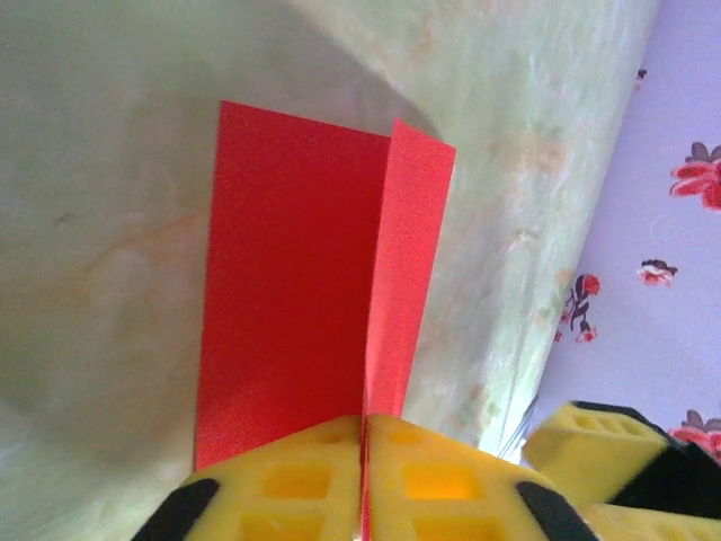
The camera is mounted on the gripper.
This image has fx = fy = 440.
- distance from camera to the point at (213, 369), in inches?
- Approximately 3.7 inches
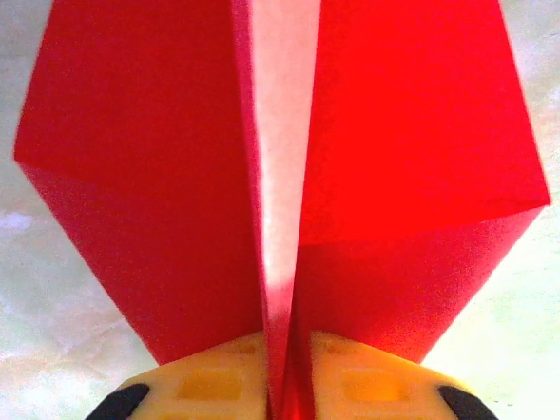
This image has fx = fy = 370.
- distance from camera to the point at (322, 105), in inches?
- Approximately 2.4 inches
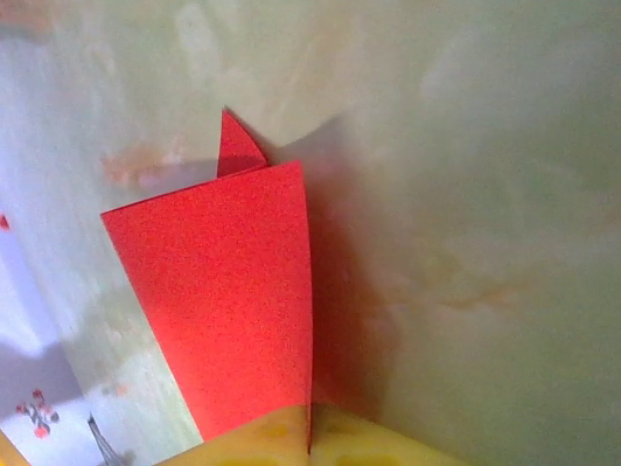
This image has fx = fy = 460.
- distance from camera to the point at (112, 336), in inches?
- Approximately 10.8 inches
